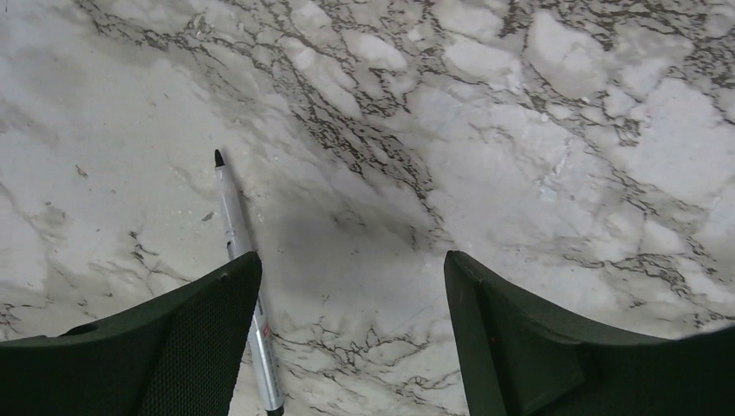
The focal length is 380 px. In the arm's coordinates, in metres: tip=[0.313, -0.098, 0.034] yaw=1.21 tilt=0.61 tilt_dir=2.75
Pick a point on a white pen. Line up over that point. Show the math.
White pen: pixel (230, 210)
Spot straight below the gripper: (353, 240)
Error right in the picture ≈ -0.054 m
Error up in the picture ≈ 0.015 m
Picture right, in the arm's axes = (cos(yaw), sin(yaw)) = (cos(1.21), sin(1.21)) = (0.353, 0.936)
Picture up, in the arm's axes = (-sin(yaw), cos(yaw)) = (-0.936, 0.353)
Move = error right × picture right + error up × picture up = -0.054 × (0.353, 0.936) + 0.015 × (-0.936, 0.353) = (-0.033, -0.045) m
Target = tip + move = (0.313, -0.098) + (-0.033, -0.045) = (0.280, -0.143) m
Length of the move = √((-0.033)² + (-0.045)²) = 0.056 m
Lined up already (within 0.02 m)? 0.056 ≥ 0.02, so no
